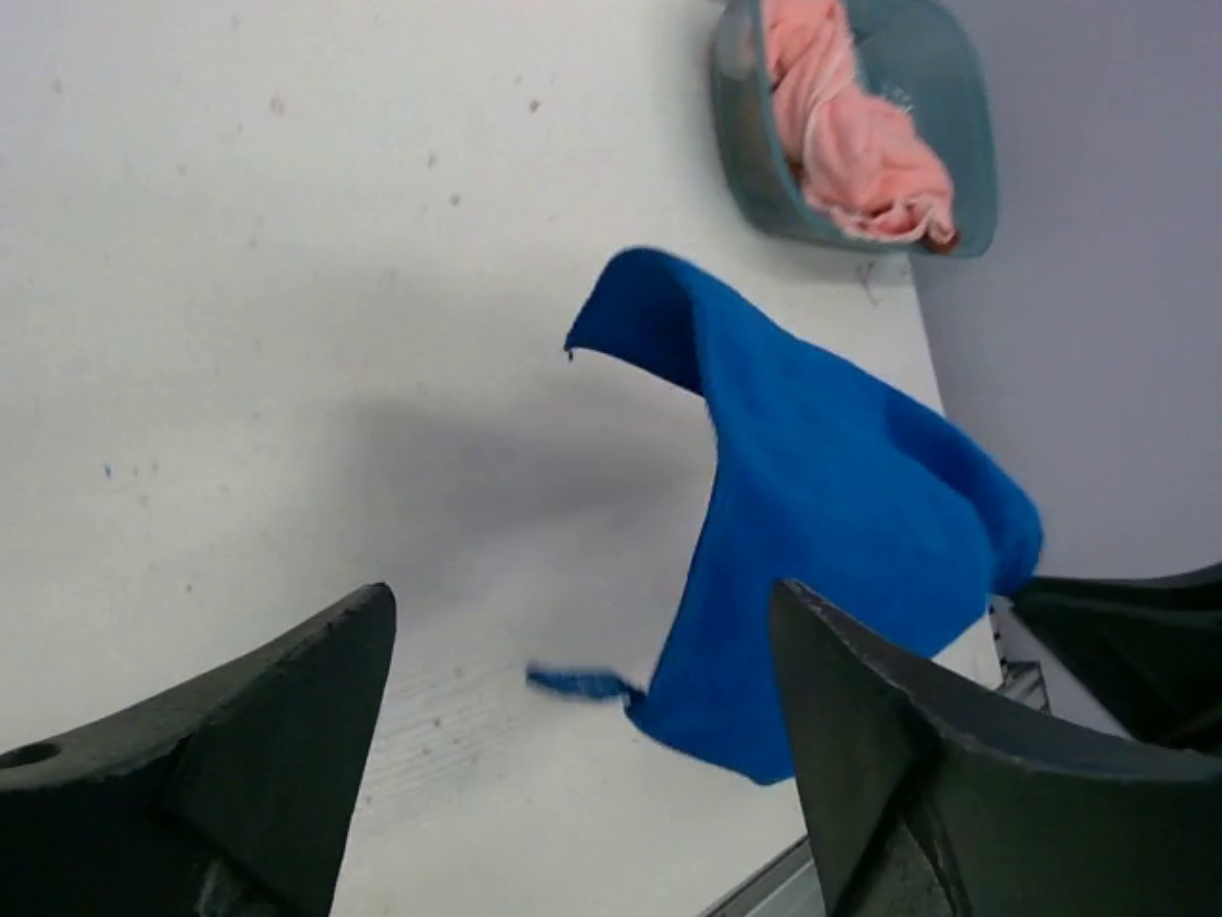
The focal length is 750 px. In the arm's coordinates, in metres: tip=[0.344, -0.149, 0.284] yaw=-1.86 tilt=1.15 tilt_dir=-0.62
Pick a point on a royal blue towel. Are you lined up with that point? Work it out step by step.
Royal blue towel: pixel (850, 491)
Where the gripper would land if it went straight down: (271, 601)
Gap right in the picture ≈ 0.135 m
Gap up in the picture ≈ 0.037 m
Picture right, in the arm's axes = (cos(yaw), sin(yaw)) = (cos(-1.86), sin(-1.86)) = (-0.285, -0.958)
Picture up, in the arm's axes = (-sin(yaw), cos(yaw)) = (0.958, -0.285)
Move = gap right * picture right + gap up * picture up = 0.135 * (-0.285, -0.958) + 0.037 * (0.958, -0.285) = (-0.003, -0.140) m
Goal = tip + move = (0.344, -0.149) + (-0.003, -0.140) = (0.341, -0.289) m
Length of the move = sqrt((-0.003)^2 + (-0.140)^2) = 0.140 m
Lined up (within 0.02 m)? 0.140 >= 0.02, so no
